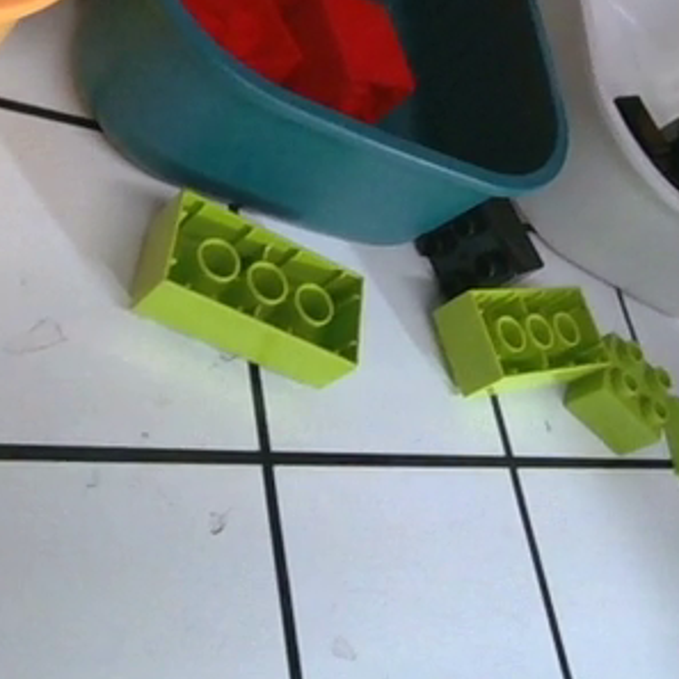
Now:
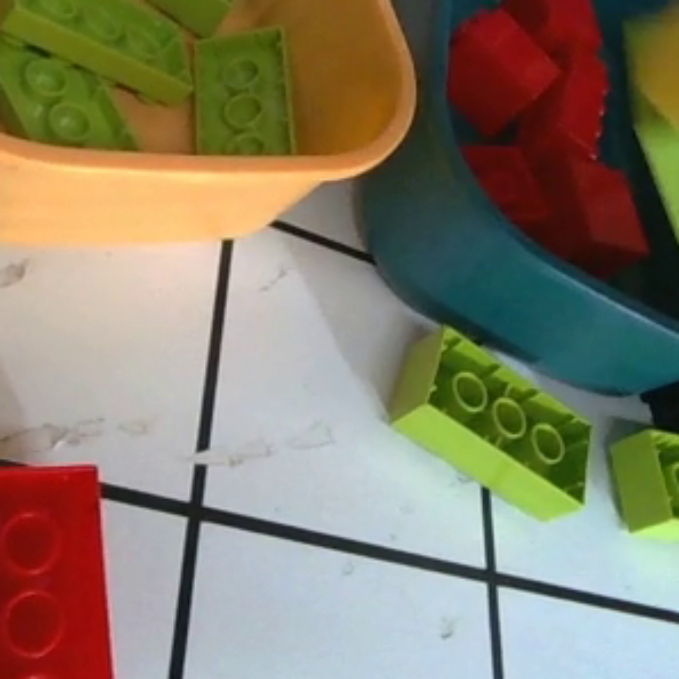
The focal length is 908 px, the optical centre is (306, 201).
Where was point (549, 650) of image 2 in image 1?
[336, 522]
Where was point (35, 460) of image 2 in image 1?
out of view
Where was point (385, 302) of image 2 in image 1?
[116, 173]
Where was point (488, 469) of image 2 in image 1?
[251, 343]
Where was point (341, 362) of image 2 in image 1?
[68, 247]
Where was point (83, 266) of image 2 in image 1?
out of view
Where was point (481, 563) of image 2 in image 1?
[253, 445]
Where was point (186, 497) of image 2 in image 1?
out of view
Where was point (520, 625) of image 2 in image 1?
[301, 502]
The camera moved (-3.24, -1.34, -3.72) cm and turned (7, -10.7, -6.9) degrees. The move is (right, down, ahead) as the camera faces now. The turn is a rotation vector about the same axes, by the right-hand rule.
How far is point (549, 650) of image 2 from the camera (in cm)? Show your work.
In image 1: (336, 522)
Lens distortion: small
Corrected for the turn = (336, 522) rotated by (-7, 10.7, 6.9) degrees = (466, 673)
Parallax in x = 466 - 549 = -83 px
Pixels from centre = 466 - 306 = 160 px
Depth = (focal length · move right - pixels from centre · move ahead) / parallax = (908 · (-3.24) - 160 · (-3.72)) / (-83) = (-2941.92 - (-595.2)) / (-83) = -2346.72 / (-83) = 28.3 cm
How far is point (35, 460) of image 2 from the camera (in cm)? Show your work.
In image 1: out of view, so can't triangulate
Depth by eye ≈ 22.4 cm
